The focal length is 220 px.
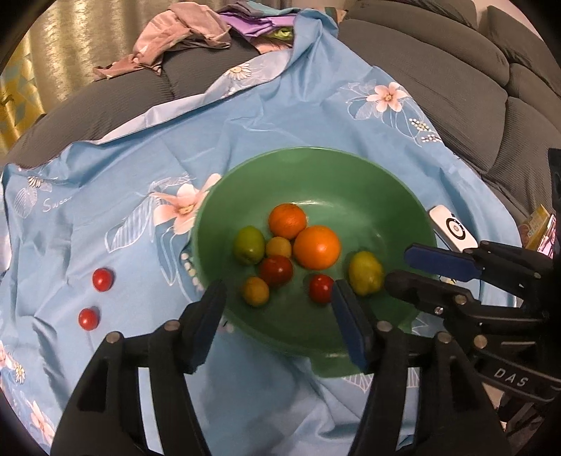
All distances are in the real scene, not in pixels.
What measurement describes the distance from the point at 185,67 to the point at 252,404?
0.634 m

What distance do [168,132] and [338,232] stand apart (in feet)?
1.373

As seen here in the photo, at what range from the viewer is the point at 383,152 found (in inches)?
14.79

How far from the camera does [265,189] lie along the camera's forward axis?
0.770ft

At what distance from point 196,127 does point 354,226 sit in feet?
1.237

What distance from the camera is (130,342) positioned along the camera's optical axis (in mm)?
63

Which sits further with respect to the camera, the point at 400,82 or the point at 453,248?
the point at 400,82

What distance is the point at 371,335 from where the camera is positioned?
6.8cm

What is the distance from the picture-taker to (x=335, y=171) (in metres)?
0.236

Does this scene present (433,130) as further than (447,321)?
Yes

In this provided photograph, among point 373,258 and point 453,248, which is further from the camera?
point 453,248

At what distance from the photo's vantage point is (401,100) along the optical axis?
0.411 m

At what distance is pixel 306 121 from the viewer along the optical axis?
1.421ft

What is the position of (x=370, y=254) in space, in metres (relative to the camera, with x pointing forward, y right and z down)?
(0.195, 0.086, 0.024)

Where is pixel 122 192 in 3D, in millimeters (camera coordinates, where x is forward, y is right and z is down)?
(292, -272, -64)

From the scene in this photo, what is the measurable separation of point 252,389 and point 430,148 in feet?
1.730

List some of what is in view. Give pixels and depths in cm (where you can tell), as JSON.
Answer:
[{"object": "oranges", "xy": [316, 246], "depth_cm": 19.5}, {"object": "blue cloth", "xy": [245, 116], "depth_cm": 38.5}, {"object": "sofa", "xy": [456, 70]}, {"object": "tomatoes", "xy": [276, 270], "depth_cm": 19.4}, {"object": "green bowl", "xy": [351, 182], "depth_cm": 23.5}]

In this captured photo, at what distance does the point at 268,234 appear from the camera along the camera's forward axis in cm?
23.6
